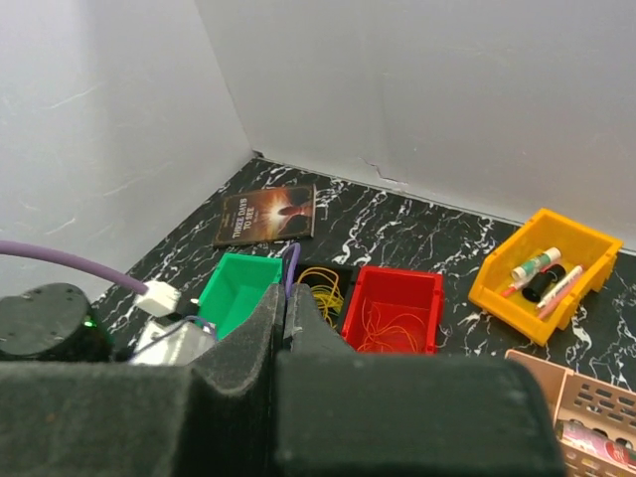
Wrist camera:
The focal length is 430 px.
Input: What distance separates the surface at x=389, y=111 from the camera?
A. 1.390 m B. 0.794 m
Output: B
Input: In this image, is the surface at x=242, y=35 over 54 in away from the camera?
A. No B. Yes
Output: A
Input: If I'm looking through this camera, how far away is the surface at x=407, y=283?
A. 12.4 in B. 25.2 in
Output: B
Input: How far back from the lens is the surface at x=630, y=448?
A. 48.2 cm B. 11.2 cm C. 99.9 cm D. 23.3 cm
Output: A
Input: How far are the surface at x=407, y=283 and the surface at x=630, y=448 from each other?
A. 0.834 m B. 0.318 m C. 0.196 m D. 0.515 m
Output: B
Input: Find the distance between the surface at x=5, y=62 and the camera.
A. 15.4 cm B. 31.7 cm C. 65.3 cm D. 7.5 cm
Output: C
